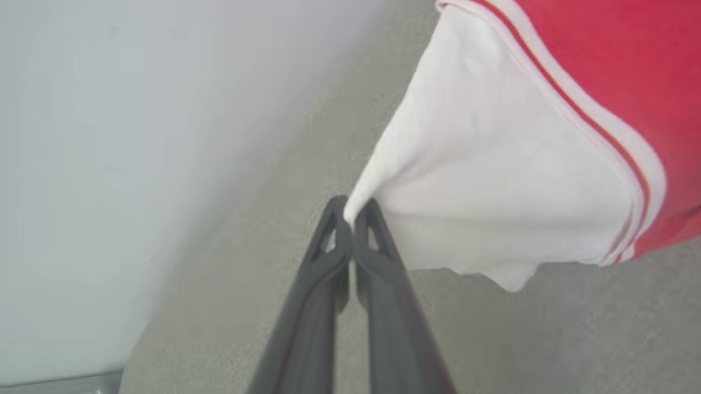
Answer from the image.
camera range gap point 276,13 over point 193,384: 8.3 cm
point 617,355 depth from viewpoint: 20.1 cm
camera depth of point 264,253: 36.0 cm
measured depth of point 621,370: 19.9 cm
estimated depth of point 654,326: 19.7 cm
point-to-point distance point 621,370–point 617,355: 0.8 cm
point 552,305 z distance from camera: 22.4 cm
